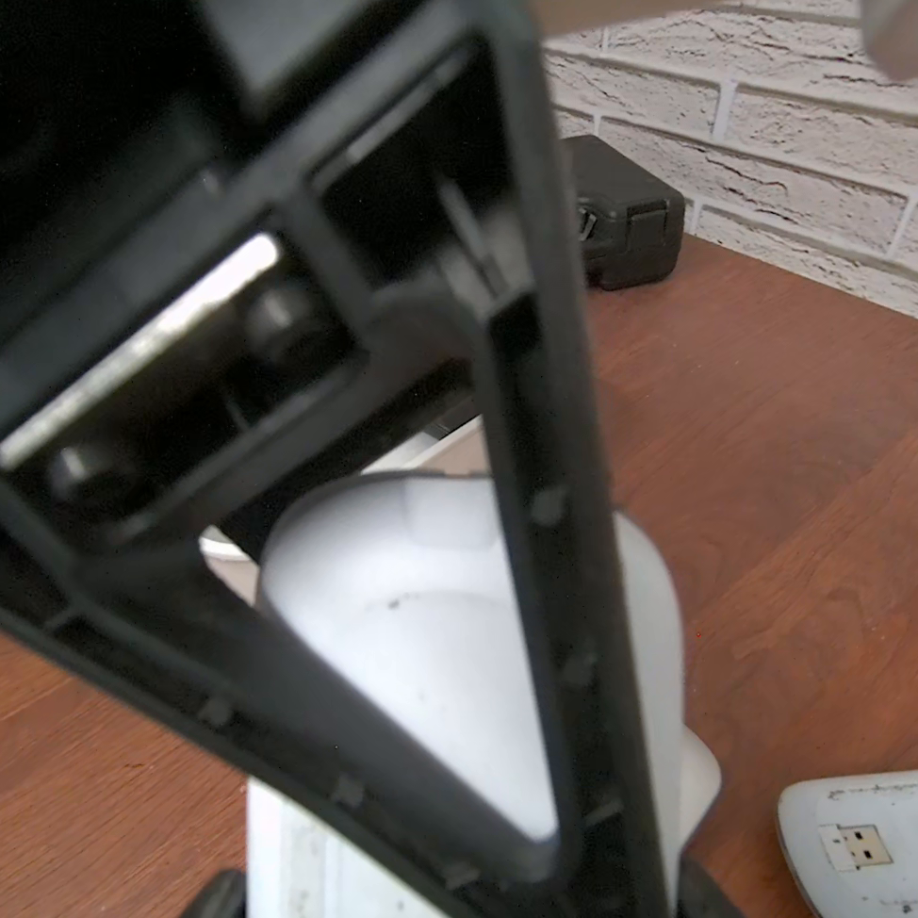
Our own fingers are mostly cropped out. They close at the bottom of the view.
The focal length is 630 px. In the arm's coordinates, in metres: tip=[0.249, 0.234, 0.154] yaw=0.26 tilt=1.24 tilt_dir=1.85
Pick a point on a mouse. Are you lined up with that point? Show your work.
Mouse: at (418, 671)
Going straight down, the gripper lands at: (463, 904)
Offset right in the image ~ -0.002 m
Offset up in the image ~ 0.007 m
Image right, in the arm's axes = (cos(yaw), sin(yaw)) = (cos(0.26), sin(0.26)) = (0.966, 0.257)
Image up, in the arm's axes = (-sin(yaw), cos(yaw)) = (-0.257, 0.966)
Move = offset right * image right + offset up * image up = -0.002 * (0.966, 0.257) + 0.007 * (-0.257, 0.966) = (-0.004, 0.006) m
New position = tip + move = (0.249, 0.234) + (-0.004, 0.006) = (0.245, 0.240) m
Length of the move = sqrt((-0.004)**2 + 0.006**2) = 0.007 m
Lined up (within 0.02 m)? 0.007 < 0.02, so yes
